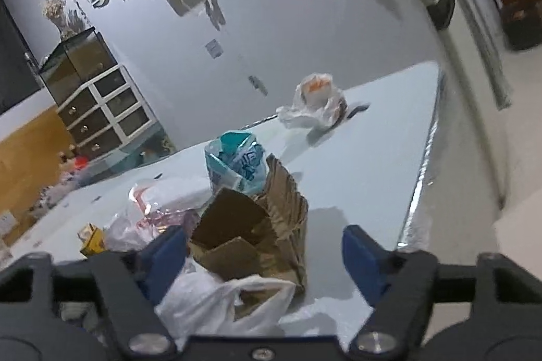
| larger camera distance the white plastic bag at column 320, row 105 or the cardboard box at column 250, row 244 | The white plastic bag. |
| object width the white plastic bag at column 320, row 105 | 2.7 inches. |
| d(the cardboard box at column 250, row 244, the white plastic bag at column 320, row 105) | 9.6 inches. |
